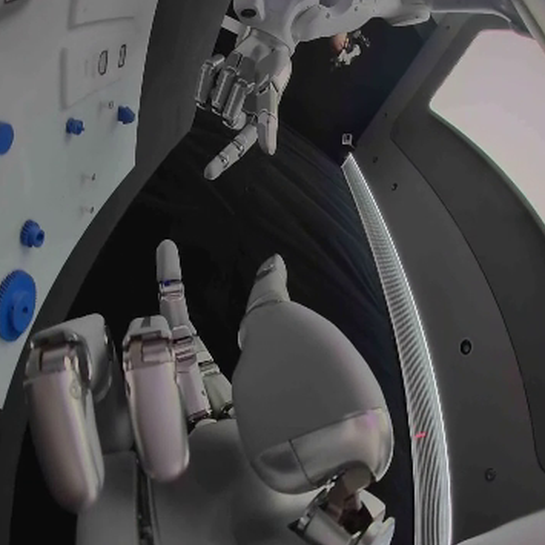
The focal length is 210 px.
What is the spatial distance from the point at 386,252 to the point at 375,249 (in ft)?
0.450

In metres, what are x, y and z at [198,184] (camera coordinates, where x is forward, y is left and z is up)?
(0.900, 0.338, 0.335)

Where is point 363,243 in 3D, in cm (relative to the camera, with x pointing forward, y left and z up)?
(178.6, -82.3, 22.0)

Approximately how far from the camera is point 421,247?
1.445 m

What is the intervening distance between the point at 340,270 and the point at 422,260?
30.84 inches

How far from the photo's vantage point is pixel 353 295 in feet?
3.977

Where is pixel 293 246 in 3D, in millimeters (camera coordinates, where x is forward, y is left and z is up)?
(1080, -113, 110)

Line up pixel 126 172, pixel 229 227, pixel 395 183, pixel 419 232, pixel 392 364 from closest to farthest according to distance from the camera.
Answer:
pixel 126 172 < pixel 229 227 < pixel 392 364 < pixel 419 232 < pixel 395 183

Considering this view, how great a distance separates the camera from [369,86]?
241.8 centimetres

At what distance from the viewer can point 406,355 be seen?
1199mm

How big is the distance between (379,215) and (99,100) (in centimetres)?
224.0

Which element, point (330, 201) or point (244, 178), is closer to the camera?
point (244, 178)

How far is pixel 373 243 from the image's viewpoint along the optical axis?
1.887 m

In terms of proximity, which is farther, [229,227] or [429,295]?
[429,295]

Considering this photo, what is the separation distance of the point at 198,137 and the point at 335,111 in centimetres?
238.4

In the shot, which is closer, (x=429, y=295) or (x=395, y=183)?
(x=429, y=295)

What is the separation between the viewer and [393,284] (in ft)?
5.011

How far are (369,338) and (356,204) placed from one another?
5.371 feet

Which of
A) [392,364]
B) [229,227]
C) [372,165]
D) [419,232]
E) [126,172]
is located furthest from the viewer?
[372,165]

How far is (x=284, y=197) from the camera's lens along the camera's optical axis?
1.308 m

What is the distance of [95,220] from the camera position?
0.832ft

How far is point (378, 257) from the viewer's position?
1778mm

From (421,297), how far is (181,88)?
65.34 inches
